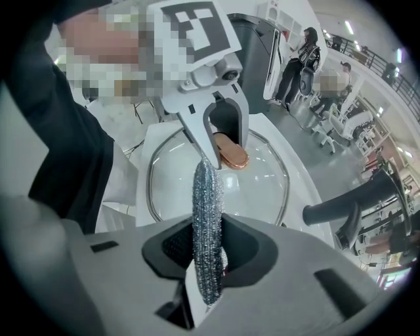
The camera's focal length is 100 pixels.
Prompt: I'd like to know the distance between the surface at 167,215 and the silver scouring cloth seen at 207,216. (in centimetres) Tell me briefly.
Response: Straight line: 12.1 cm.

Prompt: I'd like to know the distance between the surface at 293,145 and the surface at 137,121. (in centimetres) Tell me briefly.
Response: Straight line: 255.3 cm.

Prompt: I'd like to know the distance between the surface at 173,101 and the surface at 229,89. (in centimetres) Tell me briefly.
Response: Straight line: 7.8 cm.

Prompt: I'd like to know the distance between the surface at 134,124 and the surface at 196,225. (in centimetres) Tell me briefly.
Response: Straight line: 208.3 cm.

